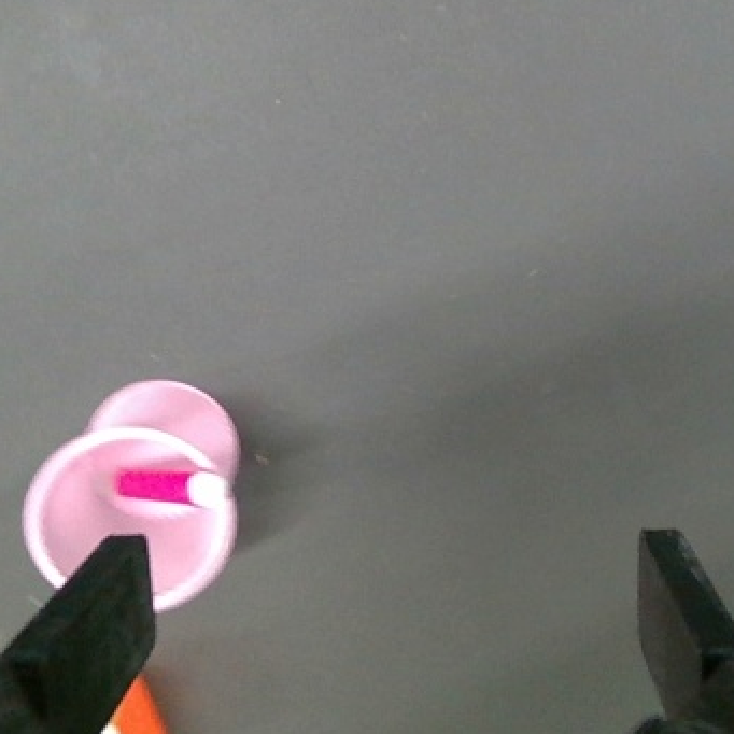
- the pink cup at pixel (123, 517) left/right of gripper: left
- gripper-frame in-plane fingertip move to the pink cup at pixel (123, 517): 16.3 cm to the left / 9.3 cm down
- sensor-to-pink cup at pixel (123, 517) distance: 43.9 cm
